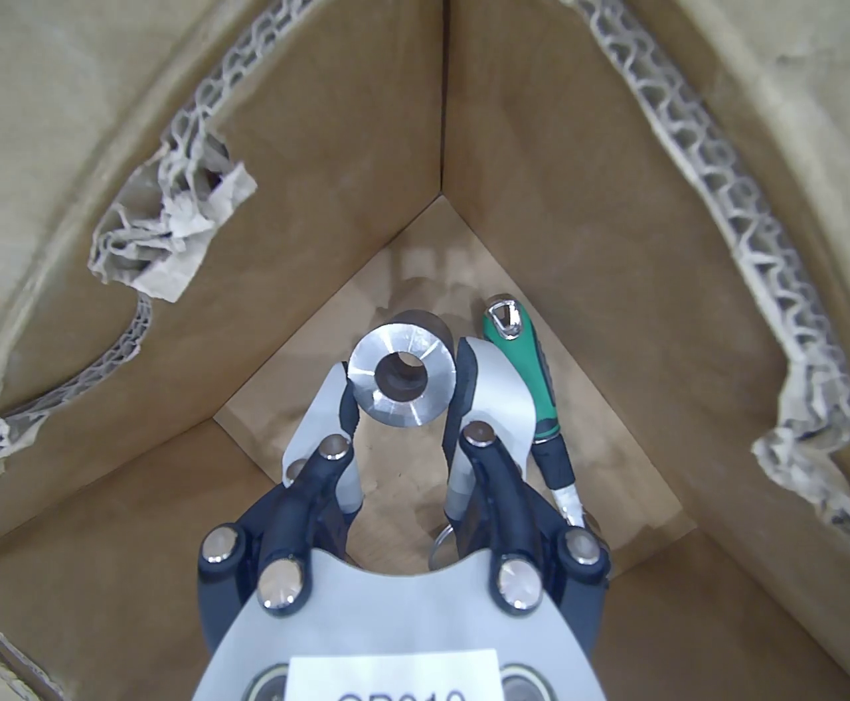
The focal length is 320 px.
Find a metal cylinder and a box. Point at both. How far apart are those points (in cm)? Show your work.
Metal cylinder: pixel (425, 407), depth ~ 11.1 cm
Box: pixel (564, 199), depth ~ 8.4 cm
Difference across the image ~ 7.1 cm
Depth difference = 11.1 - 8.4 = 2.7 cm
Straight-line distance = sqrt(difference across the image**2 + depth difference**2) = sqrt(7.1**2 + 2.7**2) = 7.6 cm
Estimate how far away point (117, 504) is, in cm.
15.0
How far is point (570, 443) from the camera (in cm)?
21.0
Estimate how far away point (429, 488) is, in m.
0.226
